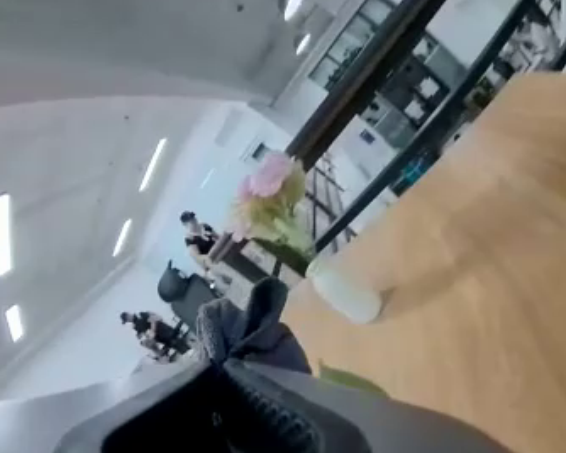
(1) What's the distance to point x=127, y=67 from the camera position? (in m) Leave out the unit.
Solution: 1.306
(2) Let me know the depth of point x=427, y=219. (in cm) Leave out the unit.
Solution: 44.0
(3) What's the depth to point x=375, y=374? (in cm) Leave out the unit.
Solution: 30.6
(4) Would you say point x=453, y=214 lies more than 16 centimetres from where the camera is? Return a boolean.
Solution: true
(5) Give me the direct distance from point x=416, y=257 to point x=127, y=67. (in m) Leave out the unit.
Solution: 1.847
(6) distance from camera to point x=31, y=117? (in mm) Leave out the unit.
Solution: 1853
